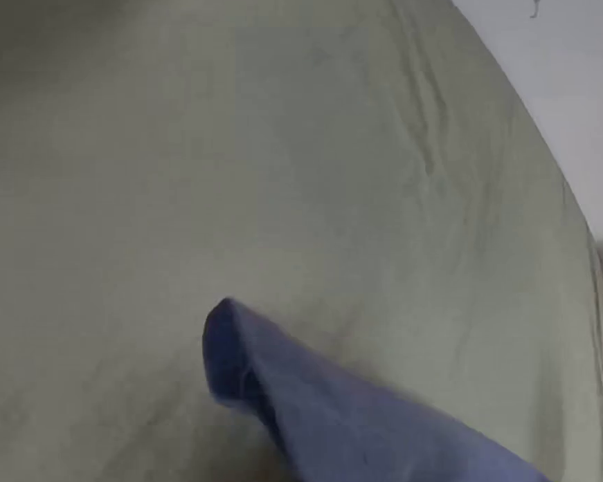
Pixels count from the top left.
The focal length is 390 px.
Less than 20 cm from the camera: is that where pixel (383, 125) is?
no
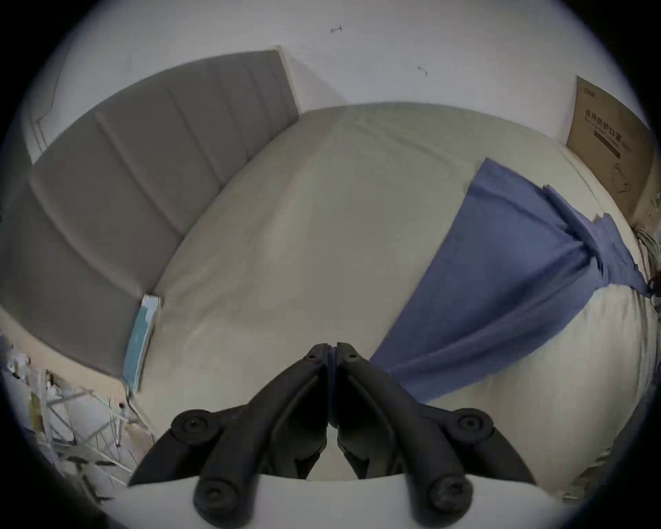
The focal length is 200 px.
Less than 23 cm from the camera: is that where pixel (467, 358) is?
yes
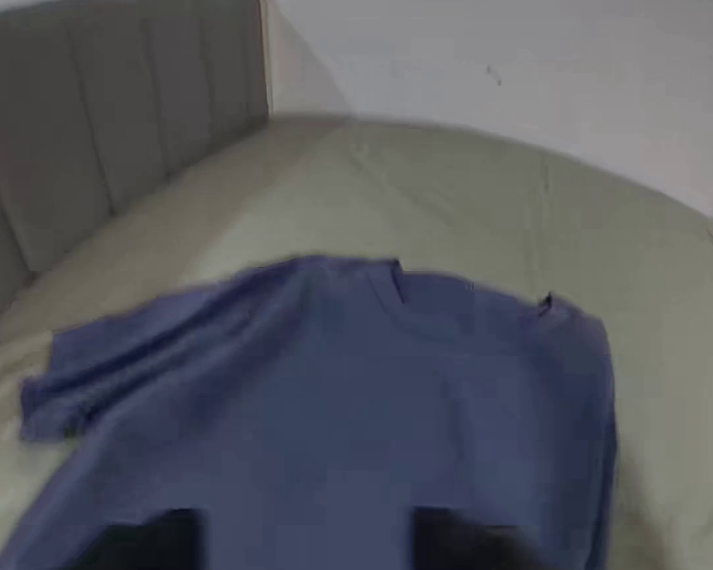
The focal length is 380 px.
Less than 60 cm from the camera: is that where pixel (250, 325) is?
yes
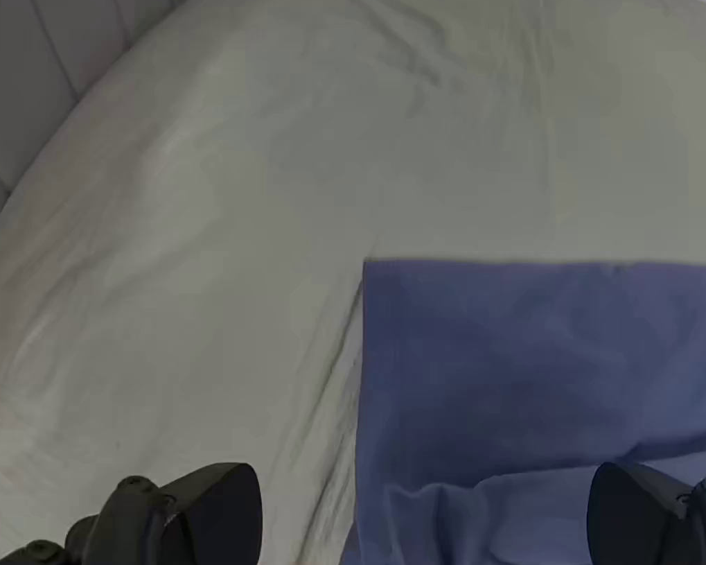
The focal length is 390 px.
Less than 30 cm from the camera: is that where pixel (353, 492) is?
yes
